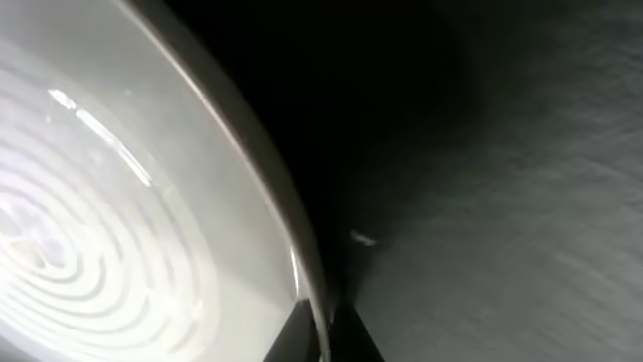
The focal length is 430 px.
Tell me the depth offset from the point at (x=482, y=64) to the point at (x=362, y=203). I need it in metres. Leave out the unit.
0.020
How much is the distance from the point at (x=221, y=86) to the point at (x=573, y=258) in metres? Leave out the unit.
0.071
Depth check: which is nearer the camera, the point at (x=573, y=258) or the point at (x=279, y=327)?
point at (x=573, y=258)
